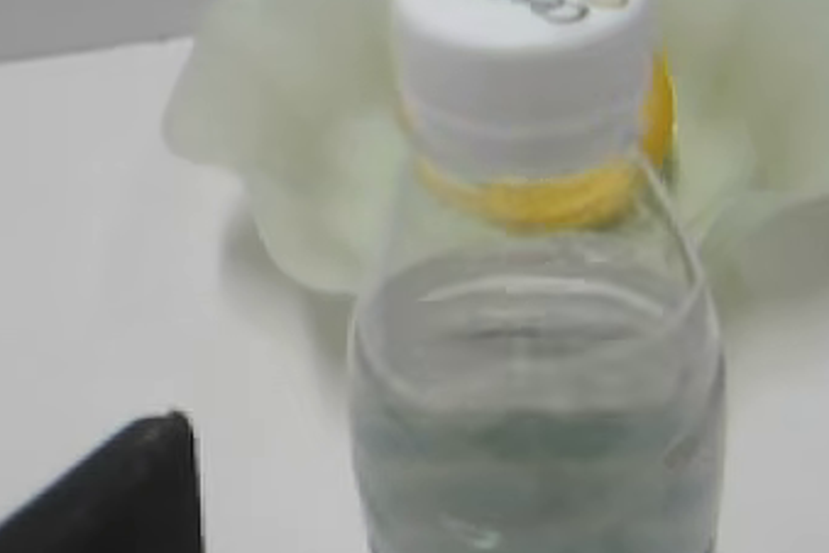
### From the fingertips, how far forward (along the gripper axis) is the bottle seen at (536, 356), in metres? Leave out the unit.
0.038

